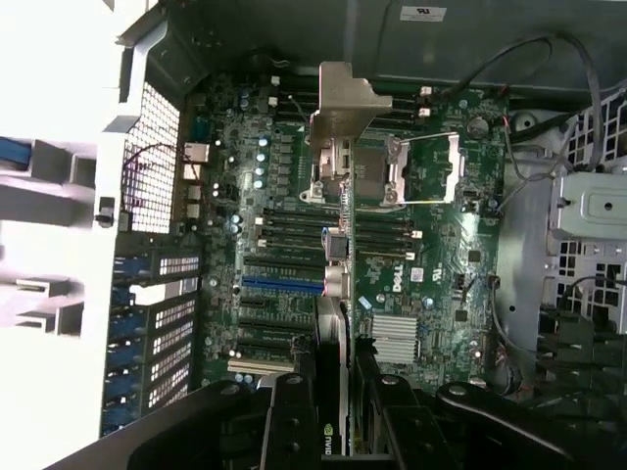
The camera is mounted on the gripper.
depth check: the open CPU socket seen at <403, 169> vs point <46, 111>, which is farther
[A] the open CPU socket seen at <403, 169> [B] point <46, 111>
=> [B]
please estimate depth for point <573, 383>
[A] 182 mm [B] 461 mm [C] 290 mm [D] 114 mm
=> [C]
Range to point <621, 167>?
[A] 306 mm [B] 30 mm [C] 141 mm [D] 65 mm
=> [A]
